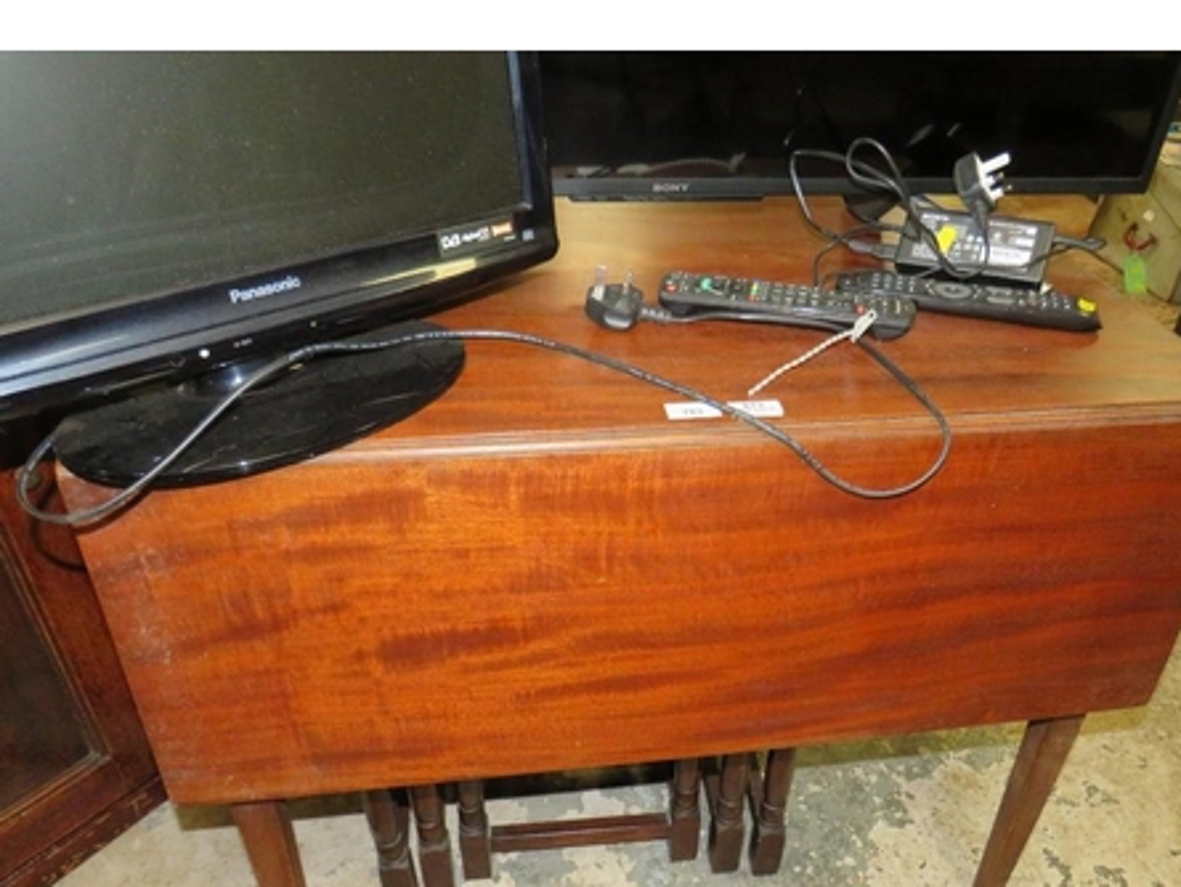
[request] For this image, determine the depth of the power adapter near (977, 248). Give it in inches.
[reply] 42.6 in
[request] From the camera, how far is the black remote control near (980, 301)? Give it in inches.
[reply] 41.2 in
[request] Could you estimate how far the white paper tag near (715, 412) is from the camera? Give it in inches.
[reply] 35.2 in
[request] Find which of the spot at pixel (842, 848) and the spot at pixel (991, 551) lies farther from the camera.
[reply] the spot at pixel (842, 848)
[request] Depth reading at the spot at pixel (648, 736)? Give it in inches.
[reply] 39.5 in
[request] How far back from the lens is the spot at pixel (797, 381)? Give it in inches.
[reply] 37.1 in
